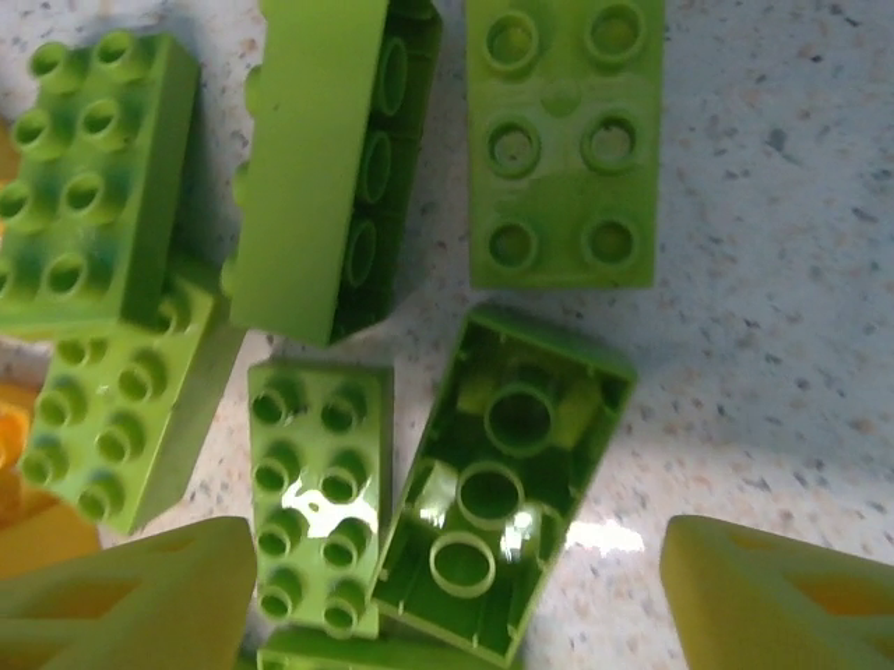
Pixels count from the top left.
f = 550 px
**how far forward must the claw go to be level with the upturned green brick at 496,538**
Roughly 13 mm.

